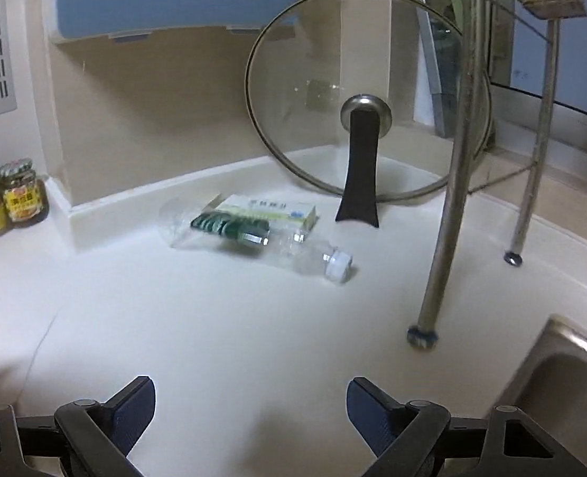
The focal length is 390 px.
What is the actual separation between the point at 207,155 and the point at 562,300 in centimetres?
51.0

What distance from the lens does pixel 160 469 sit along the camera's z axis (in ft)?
0.693

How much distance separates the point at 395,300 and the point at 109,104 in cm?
38.8

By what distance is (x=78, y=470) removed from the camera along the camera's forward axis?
0.060 meters

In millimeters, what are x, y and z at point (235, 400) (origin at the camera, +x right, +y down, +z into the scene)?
(-41, 117, 269)

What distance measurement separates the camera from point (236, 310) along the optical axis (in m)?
0.365

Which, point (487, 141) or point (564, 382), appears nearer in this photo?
point (564, 382)

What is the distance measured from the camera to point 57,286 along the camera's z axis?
38.0cm

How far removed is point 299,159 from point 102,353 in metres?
0.442

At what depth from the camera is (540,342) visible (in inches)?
14.24

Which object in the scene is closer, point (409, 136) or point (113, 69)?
point (113, 69)

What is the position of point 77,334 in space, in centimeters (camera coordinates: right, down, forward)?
(-19.7, 8.4, 31.7)

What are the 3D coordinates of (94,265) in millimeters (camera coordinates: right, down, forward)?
(-230, 28, 421)

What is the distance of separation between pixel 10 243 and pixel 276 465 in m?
0.487

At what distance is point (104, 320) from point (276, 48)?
0.436m

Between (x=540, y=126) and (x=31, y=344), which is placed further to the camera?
(x=540, y=126)

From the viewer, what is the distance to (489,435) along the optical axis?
0.070 m

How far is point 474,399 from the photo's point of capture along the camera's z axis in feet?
0.917

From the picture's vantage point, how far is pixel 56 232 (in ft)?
1.626

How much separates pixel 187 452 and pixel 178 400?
0.048 metres

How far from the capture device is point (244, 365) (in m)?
0.302

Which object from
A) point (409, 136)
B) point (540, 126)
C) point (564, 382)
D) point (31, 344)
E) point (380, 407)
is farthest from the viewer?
point (409, 136)

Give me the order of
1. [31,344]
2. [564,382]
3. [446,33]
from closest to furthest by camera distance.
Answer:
1. [31,344]
2. [564,382]
3. [446,33]
